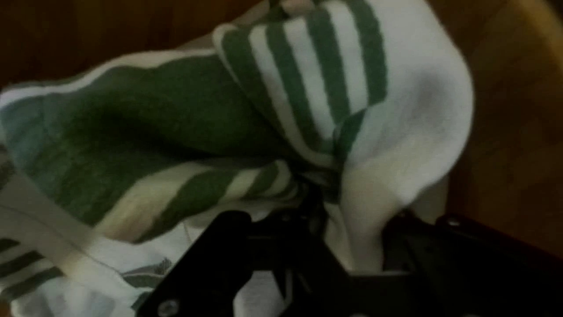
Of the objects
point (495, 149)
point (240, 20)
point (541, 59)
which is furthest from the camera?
point (240, 20)

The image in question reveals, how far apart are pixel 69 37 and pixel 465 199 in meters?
0.21

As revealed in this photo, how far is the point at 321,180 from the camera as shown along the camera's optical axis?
5.36 inches

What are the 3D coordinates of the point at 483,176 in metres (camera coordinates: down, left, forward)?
(0.008, -0.093, 0.151)

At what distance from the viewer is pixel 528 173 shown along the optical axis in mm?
130

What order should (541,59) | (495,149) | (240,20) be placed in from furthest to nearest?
(240,20) > (495,149) > (541,59)

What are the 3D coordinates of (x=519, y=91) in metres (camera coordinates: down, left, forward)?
(-0.026, -0.089, 0.122)

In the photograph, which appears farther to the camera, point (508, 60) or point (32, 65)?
point (32, 65)

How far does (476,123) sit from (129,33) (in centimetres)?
18.0

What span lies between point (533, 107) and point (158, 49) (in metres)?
0.18

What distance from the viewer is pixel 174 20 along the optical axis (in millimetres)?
177

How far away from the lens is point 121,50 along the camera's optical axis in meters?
0.18

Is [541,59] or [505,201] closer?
[541,59]

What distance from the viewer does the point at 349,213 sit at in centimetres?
12.5

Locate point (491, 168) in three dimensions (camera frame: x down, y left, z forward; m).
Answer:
(0.004, -0.094, 0.146)

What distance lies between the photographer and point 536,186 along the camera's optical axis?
128 mm

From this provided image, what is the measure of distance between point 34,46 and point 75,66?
0.02 m

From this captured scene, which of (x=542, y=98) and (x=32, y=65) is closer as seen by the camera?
(x=542, y=98)

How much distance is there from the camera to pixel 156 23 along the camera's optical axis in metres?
0.18

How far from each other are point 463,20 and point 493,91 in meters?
0.03

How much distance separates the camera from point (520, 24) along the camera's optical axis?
10.9 centimetres

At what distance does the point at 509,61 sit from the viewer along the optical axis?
120mm

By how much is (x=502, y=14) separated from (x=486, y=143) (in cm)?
5.6
